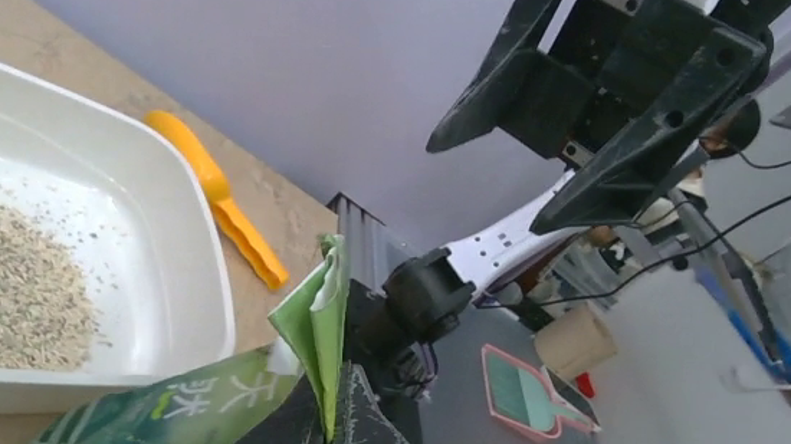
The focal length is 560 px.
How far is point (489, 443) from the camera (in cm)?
73.5
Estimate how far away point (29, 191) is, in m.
0.474
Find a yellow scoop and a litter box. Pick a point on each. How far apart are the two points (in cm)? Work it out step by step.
Yellow scoop: pixel (233, 223), depth ≈ 60.4 cm
Litter box: pixel (9, 137), depth ≈ 46.5 cm
Offset across the image ≈ 16.6 cm
Depth offset = 60.4 - 46.5 = 13.9 cm
Distance = sqrt(offset across the image^2 + depth offset^2) = sqrt(16.6^2 + 13.9^2) = 21.7 cm
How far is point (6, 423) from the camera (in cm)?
35.6
